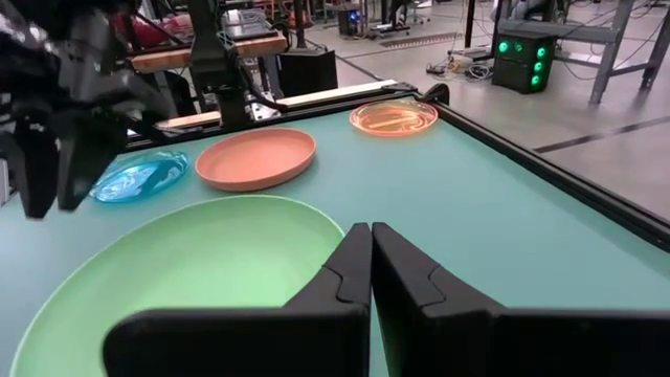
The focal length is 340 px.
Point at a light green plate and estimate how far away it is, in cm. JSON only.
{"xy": [231, 252], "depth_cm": 35.1}
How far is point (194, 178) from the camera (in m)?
0.522
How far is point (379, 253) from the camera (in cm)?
8.6
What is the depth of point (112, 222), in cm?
43.8
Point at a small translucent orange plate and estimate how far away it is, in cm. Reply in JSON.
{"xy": [389, 118], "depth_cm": 62.0}
